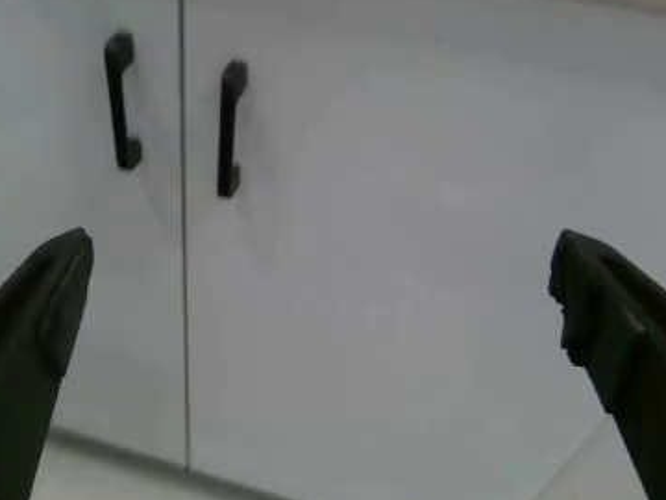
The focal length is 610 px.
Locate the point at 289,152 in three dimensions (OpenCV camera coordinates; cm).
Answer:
(-3.2, -6.7, 42.2)

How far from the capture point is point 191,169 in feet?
1.483

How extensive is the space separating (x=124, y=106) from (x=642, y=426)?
1.263 ft

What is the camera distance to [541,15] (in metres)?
0.327

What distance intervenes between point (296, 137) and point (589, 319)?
1.059 feet

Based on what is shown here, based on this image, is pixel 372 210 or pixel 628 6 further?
pixel 372 210

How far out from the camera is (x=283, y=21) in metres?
0.361

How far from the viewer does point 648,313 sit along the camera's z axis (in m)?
0.101

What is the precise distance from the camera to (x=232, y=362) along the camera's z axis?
0.602 m

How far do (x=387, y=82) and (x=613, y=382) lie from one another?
0.976 feet

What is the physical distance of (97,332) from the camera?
628mm

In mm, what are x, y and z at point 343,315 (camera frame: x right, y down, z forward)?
(7, 57, 520)

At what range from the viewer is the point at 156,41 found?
389 millimetres

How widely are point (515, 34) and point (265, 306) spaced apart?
11.98 inches

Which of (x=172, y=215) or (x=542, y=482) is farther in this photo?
(x=542, y=482)

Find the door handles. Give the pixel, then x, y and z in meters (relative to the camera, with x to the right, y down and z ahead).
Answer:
[121,100], at (-0.145, -0.101, 0.401)

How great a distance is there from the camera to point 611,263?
0.366 ft
